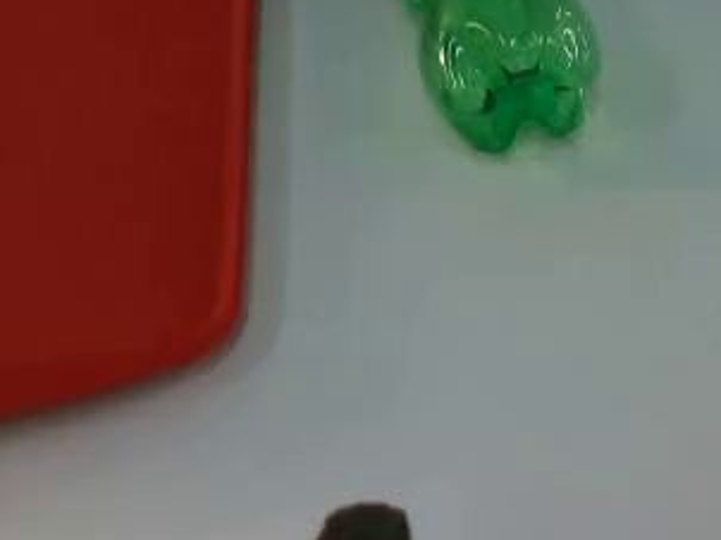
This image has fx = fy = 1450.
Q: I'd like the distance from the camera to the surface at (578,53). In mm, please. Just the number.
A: 492
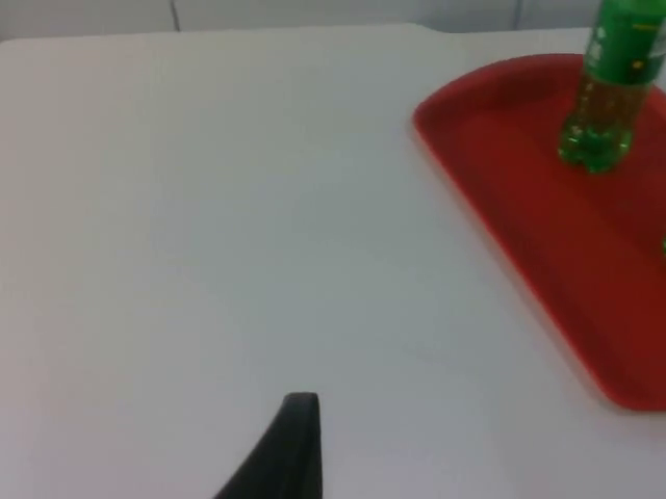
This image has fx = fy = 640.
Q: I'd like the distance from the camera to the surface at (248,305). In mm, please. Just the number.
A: 483
